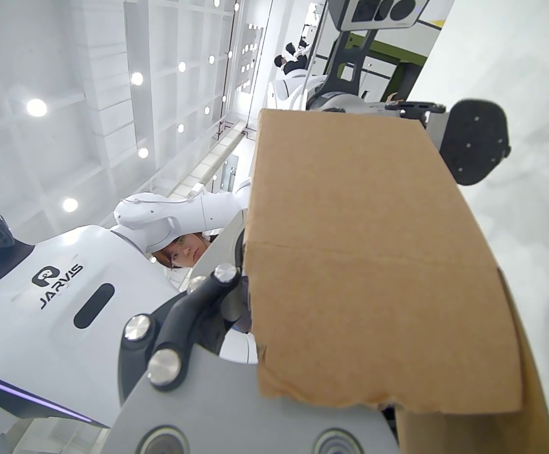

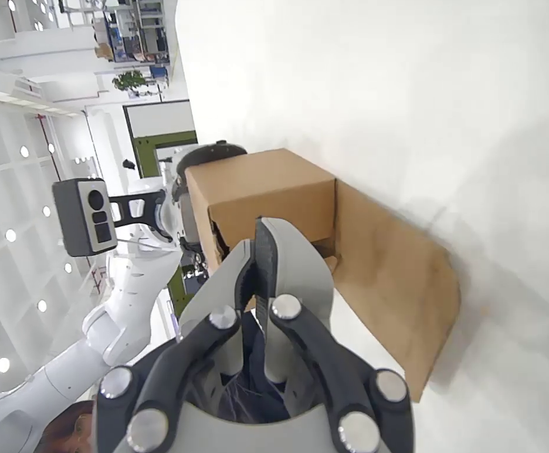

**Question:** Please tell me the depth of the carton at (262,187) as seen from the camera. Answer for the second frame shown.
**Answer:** I'd estimate 0.16 m.

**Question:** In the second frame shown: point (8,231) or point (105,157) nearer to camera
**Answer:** Point (8,231), it seems.

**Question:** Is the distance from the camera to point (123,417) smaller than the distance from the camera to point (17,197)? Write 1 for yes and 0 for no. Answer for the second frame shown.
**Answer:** 1

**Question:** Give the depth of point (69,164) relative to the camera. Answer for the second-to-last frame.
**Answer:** That's 3.28 m.

